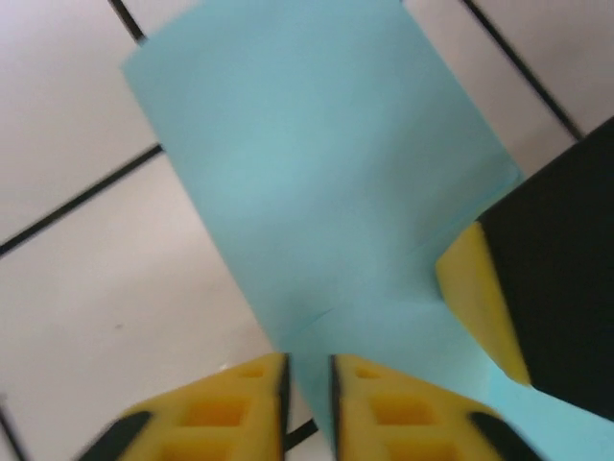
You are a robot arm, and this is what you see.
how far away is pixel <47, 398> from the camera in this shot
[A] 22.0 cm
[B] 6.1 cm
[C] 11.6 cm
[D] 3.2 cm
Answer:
C
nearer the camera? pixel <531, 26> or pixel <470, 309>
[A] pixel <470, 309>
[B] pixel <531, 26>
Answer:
A
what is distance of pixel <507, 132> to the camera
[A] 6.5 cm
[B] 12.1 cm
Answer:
B
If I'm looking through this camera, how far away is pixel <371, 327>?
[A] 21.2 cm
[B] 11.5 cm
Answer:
B
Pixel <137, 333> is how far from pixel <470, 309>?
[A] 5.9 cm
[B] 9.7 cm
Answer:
B
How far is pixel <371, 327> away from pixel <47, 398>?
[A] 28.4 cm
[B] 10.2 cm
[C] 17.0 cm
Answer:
B
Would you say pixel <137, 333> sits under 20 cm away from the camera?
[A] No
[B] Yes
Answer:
B
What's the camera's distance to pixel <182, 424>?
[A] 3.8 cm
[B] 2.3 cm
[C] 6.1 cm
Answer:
C
